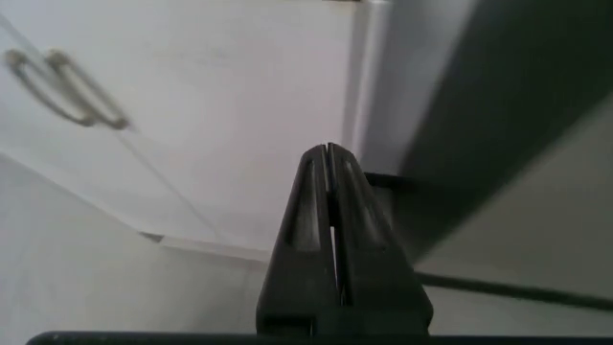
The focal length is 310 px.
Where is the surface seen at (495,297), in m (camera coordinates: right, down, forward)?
(0.548, 0.360, 0.883)

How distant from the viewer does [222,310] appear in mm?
929

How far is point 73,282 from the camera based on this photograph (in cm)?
94.6

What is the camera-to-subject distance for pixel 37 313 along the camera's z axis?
93.1 centimetres

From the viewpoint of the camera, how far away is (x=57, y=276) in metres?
0.957

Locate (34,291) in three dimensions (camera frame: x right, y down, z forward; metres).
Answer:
(-0.826, 0.369, 0.951)

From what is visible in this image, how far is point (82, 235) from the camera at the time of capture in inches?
39.49

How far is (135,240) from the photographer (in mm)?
1008

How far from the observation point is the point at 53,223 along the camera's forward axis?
103.1 cm

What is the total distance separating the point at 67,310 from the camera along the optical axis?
3.036 ft

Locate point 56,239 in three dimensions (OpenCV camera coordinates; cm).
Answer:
(-80.1, 22.0, 100.8)

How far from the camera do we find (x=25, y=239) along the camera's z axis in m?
1.020
